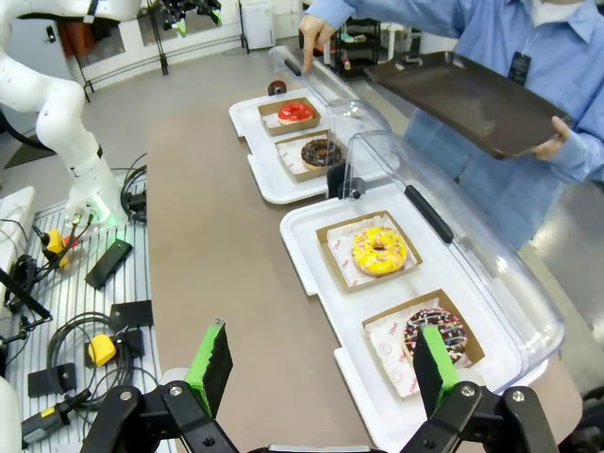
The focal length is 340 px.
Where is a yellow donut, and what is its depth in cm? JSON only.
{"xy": [377, 249], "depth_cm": 55.5}
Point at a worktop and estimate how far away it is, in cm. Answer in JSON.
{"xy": [218, 217], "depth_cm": 67.1}
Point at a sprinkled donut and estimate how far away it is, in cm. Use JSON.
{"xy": [452, 331], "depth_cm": 43.8}
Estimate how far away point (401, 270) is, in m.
0.54
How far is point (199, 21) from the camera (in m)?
3.50
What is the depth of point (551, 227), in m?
1.69
